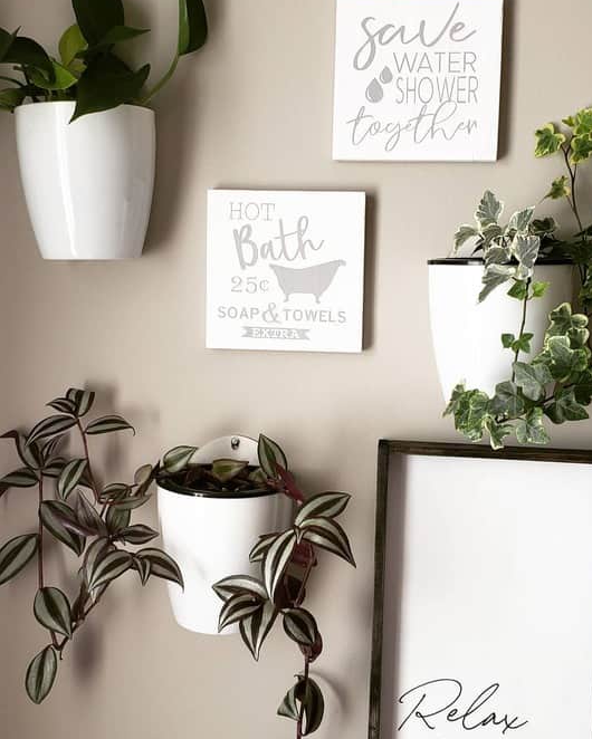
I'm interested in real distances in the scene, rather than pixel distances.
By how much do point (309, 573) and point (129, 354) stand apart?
36cm

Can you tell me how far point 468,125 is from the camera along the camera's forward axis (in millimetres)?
1192

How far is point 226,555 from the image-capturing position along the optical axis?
1.15 metres

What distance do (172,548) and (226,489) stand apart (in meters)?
0.10

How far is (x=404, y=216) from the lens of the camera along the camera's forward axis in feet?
4.00

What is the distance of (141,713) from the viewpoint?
1.30 meters

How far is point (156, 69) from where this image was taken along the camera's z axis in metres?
1.25

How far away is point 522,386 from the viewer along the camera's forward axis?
3.29 ft

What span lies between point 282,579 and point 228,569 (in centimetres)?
8

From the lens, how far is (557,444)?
1204mm

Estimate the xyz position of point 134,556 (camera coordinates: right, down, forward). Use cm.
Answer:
(-19, 22, 116)

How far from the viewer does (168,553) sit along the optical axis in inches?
47.0

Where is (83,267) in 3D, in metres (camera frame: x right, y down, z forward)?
(-0.27, -0.13, 1.28)

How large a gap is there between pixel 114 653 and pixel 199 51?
0.78 m

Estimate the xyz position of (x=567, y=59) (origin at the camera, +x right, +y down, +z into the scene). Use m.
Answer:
(0.32, -0.37, 1.18)

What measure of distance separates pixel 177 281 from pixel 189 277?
2 centimetres

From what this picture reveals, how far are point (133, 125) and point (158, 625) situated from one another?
0.63m

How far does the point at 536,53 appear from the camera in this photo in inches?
46.8
